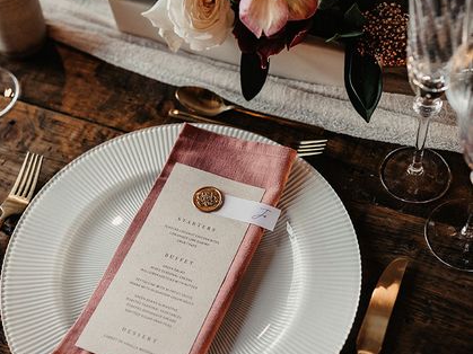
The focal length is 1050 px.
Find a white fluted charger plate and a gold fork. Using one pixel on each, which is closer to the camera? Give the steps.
White fluted charger plate: at (257, 317), depth ≈ 81.7 cm
Gold fork: at (7, 209), depth ≈ 92.2 cm
Depths: 81.7 < 92.2
Answer: white fluted charger plate
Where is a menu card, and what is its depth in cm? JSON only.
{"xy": [168, 279], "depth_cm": 83.4}
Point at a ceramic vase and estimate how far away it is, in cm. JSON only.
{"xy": [10, 15], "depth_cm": 100.4}
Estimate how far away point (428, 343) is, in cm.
81.1
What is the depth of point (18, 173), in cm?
96.1
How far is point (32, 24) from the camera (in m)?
1.027
